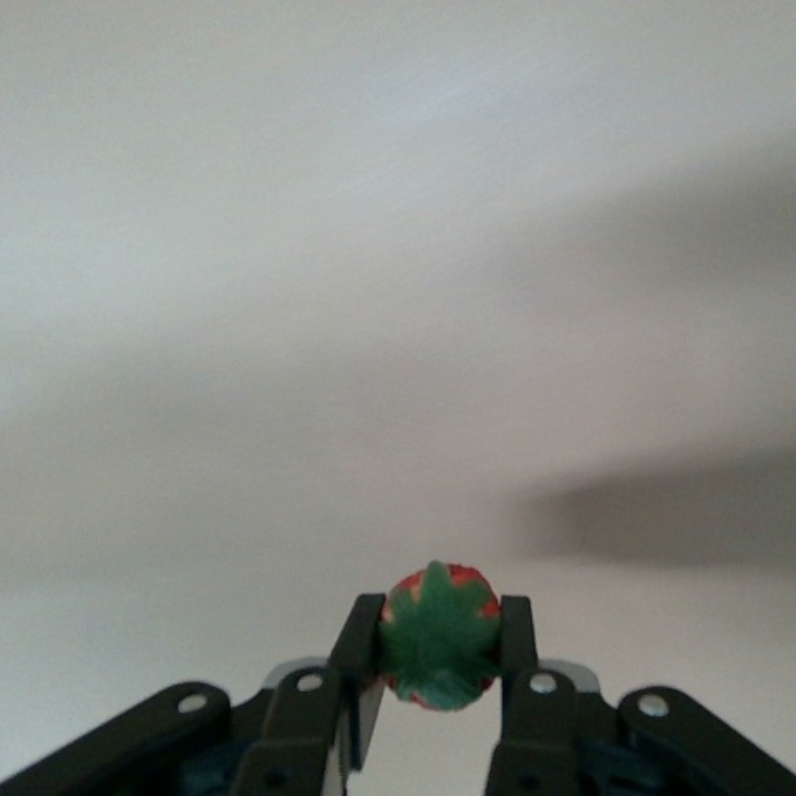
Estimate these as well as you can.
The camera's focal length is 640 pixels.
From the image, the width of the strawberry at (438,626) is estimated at 2.5 centimetres.
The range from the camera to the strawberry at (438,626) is 13.6 centimetres.
